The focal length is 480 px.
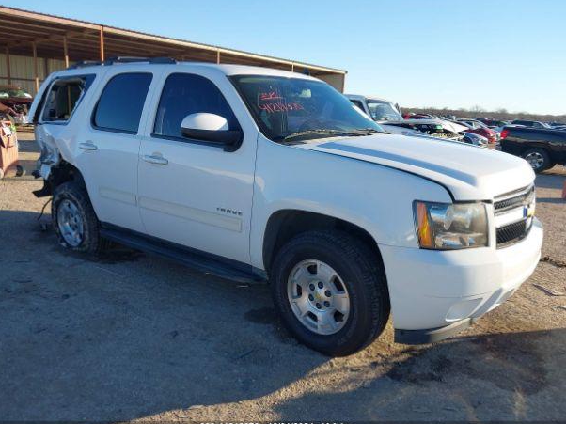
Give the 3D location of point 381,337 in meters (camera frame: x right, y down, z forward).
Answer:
(0.74, 0.95, 3.59)

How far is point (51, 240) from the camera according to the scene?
571 centimetres

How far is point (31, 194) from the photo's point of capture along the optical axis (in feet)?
27.2

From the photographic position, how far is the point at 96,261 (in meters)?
5.00

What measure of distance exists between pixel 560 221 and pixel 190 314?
6790 mm

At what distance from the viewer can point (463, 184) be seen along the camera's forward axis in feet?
9.03

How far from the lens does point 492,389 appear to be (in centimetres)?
295

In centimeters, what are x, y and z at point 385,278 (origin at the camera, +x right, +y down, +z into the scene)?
(65, 42, 299)

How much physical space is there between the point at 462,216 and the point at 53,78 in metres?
4.91

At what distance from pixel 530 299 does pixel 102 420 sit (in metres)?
3.74

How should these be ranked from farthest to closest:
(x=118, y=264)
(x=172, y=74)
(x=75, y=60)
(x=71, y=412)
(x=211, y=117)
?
(x=75, y=60)
(x=118, y=264)
(x=172, y=74)
(x=211, y=117)
(x=71, y=412)

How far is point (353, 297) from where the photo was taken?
9.83ft

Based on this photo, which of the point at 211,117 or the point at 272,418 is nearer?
the point at 272,418

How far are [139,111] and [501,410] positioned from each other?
361 centimetres

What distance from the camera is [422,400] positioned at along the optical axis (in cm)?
282

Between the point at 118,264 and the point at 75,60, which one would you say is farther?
the point at 75,60

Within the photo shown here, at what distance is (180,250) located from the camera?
4.12 meters

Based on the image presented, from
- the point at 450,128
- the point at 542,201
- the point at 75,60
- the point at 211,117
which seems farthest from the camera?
the point at 75,60

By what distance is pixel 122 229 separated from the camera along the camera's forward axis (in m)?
4.67

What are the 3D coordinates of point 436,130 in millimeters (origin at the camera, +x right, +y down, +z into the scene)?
(3989, -2124, 12334)

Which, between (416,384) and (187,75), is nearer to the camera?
(416,384)

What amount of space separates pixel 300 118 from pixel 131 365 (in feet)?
7.14

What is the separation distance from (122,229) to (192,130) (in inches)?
70.1
